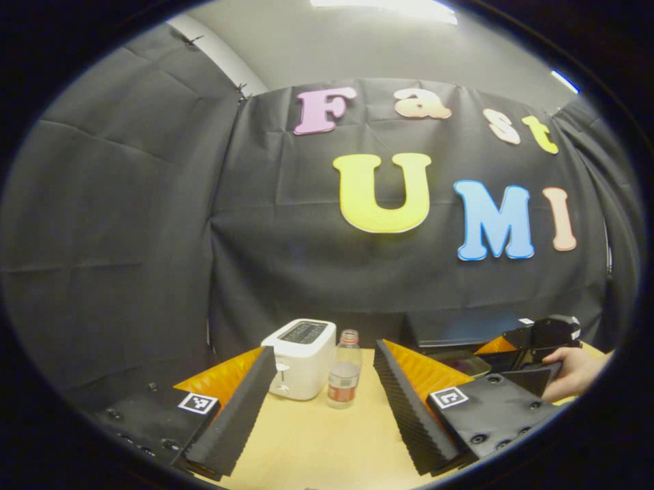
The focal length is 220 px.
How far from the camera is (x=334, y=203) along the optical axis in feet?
2.44

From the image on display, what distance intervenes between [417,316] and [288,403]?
41.6 cm

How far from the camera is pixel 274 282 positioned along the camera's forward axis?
0.74 metres

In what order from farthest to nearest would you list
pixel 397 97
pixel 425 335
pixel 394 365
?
pixel 397 97, pixel 425 335, pixel 394 365

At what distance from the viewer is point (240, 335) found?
2.414ft

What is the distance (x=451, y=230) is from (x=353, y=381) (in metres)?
0.60

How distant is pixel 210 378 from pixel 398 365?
0.344 ft

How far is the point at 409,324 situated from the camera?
0.47m

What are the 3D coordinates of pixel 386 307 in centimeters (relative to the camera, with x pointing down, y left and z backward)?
(22.9, -19.6, -66.5)

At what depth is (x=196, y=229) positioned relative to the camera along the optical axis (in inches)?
26.39

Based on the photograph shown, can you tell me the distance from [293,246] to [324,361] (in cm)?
44.7

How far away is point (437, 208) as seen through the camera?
67.7cm

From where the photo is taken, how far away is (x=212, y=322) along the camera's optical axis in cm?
75.1

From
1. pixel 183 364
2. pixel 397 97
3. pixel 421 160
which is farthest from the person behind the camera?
pixel 397 97

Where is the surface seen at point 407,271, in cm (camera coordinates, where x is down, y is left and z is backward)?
(9.5, -25.9, -66.7)

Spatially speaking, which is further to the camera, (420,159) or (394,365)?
(420,159)

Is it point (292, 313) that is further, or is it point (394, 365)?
point (292, 313)

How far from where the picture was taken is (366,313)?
2.215 ft

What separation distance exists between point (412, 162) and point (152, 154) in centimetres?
92.5

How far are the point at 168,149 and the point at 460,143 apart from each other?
113.9cm

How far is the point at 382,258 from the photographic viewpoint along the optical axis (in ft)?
2.26

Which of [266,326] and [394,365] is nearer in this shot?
[394,365]

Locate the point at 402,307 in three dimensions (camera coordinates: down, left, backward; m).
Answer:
(0.229, -0.250, -0.655)
